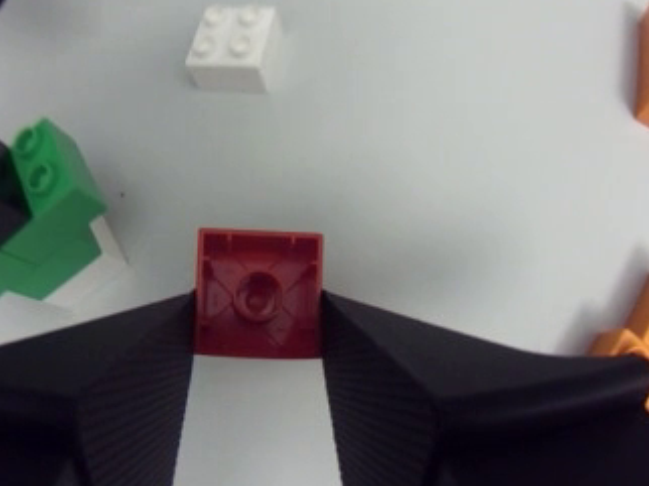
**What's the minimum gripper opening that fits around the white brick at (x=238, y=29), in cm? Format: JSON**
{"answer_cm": 3.3}

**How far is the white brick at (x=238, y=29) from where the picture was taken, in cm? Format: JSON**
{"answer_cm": 17.7}

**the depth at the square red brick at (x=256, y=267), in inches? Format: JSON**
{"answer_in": 4.6}

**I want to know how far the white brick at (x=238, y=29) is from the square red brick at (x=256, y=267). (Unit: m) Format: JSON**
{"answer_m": 0.103}

